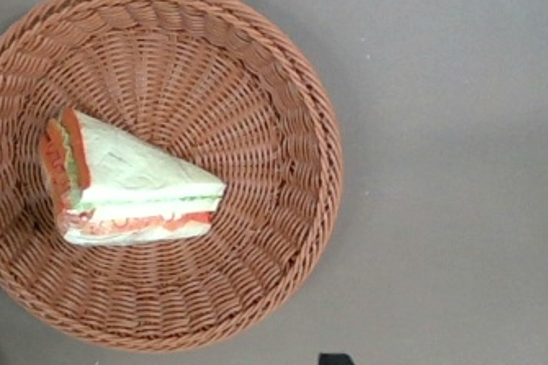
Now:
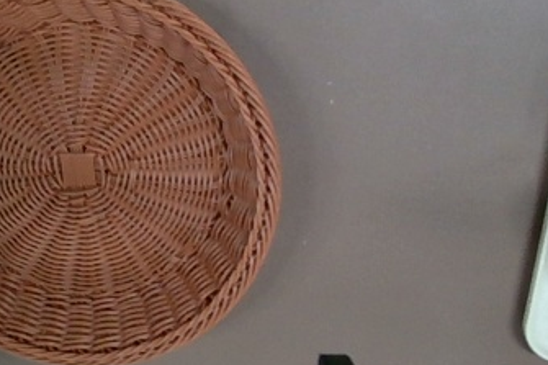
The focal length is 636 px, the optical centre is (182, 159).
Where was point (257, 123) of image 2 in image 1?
[308, 86]
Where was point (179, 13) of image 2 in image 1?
[218, 0]
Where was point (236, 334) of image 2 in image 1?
[318, 293]
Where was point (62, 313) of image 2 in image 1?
[154, 303]
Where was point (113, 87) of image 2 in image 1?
[165, 82]
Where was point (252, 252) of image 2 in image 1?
[325, 208]
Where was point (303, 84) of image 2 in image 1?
[338, 45]
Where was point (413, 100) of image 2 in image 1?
[443, 40]
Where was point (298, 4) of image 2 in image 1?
out of view
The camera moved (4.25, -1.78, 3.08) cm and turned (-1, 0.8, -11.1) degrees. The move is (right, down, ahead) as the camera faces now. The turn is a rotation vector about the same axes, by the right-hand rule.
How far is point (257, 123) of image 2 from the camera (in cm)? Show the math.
In image 1: (308, 86)
Lens distortion: small
With the camera's turn undone = (308, 86) rotated by (1, -0.8, 11.1) degrees = (312, 100)
Disparity in x = 312 - 257 = 55 px
Pixels from centre = 312 - 182 = 130 px
Depth = (focal length * move right - pixels from centre * move ahead) / disparity = (636 * 4.25 - 130 * 3.08) / 55 = (2703 - 400.4) / 55 = 2302.6 / 55 = 41.9 cm
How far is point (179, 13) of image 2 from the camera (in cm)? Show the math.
In image 1: (218, 0)
Lens distortion: small
With the camera's turn undone = (218, 0) rotated by (1, -0.8, 11.1) degrees = (240, -3)
Disparity in x = 240 - 179 = 61 px
Pixels from centre = 240 - 182 = 58 px
Depth = (focal length * move right - pixels from centre * move ahead) / disparity = (636 * 4.25 - 58 * 3.08) / 61 = (2703 - 178.64) / 61 = 2524.36 / 61 = 41.4 cm
